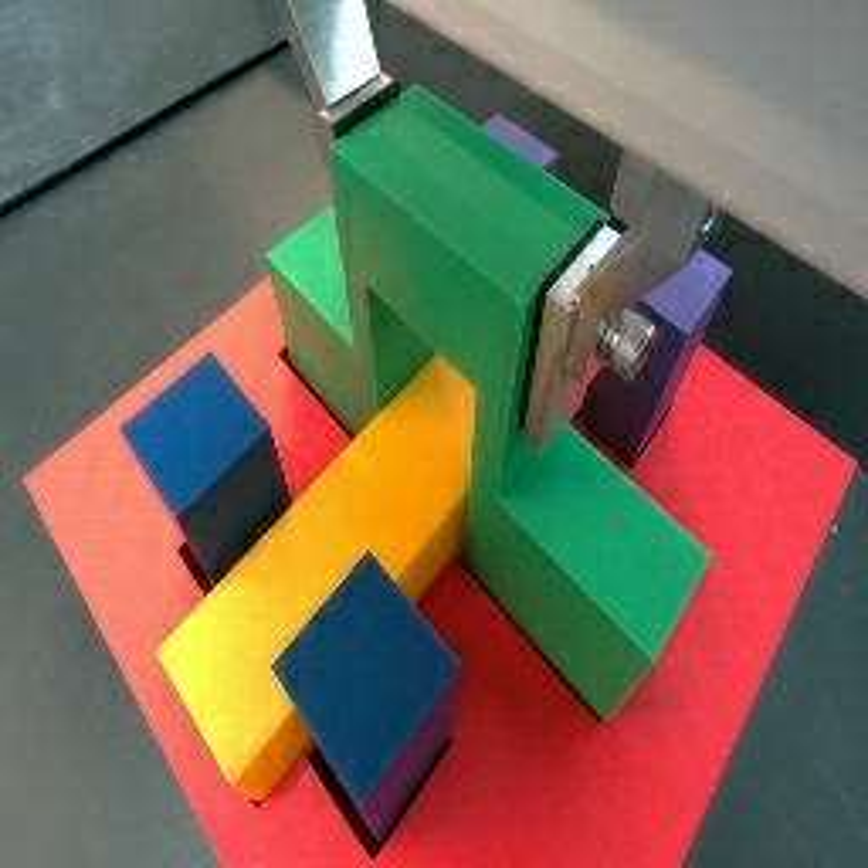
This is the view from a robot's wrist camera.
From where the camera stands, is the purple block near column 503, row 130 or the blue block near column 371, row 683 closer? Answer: blue block
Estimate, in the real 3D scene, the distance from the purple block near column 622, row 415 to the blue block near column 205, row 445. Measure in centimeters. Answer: 14.2
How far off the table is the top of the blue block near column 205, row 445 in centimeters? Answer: 10.9
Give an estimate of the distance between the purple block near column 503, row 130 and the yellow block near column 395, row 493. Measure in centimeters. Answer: 11.3
